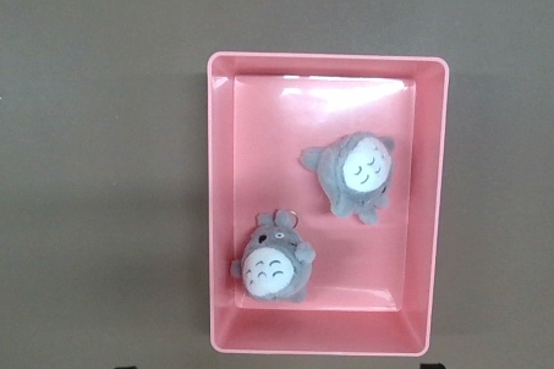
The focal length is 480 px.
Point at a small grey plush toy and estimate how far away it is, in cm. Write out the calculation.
Position in the image: (352, 168)
Edges: (339, 215), (350, 135)
Span in pixels = √((350 - 339)² + (215 - 135)²) = 81 px
True span ≈ 9.0 cm
Distance from the camera = focal length × true span / span in pixels = 480 × 9.0 / 81 = 53.3 cm
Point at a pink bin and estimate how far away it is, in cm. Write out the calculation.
Position in the image: (277, 106)
Edges: (323, 354), (328, 55)
Span in pixels = √((328 - 323)² + (354 - 55)²) = 299 px
True span ≈ 32.2 cm
Distance from the camera = focal length × true span / span in pixels = 480 × 32.2 / 299 = 51.7 cm
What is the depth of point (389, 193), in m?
0.591
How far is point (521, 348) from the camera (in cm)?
63.0
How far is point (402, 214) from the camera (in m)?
0.597
